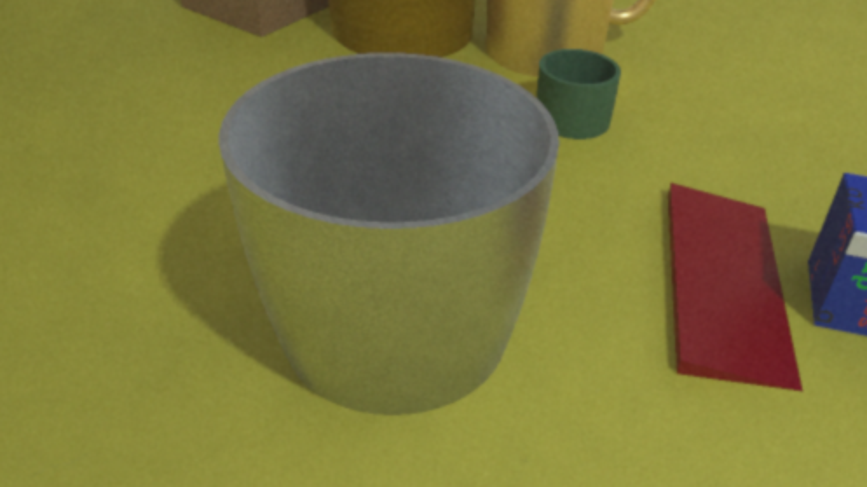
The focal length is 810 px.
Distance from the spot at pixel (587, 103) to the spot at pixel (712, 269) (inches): 5.2
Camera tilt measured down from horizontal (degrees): 38
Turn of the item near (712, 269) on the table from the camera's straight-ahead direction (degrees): 10
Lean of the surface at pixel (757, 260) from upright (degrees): 81
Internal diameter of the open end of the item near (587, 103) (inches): 1.7
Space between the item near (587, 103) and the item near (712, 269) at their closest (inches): 2.6
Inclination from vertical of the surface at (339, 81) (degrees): 1
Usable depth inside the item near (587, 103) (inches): 1.3
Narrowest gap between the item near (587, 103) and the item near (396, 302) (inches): 5.1
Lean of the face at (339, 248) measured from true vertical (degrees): 1
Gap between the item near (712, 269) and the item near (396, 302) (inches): 2.7
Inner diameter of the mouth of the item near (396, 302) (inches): 4.3
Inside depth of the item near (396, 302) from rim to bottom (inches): 3.8
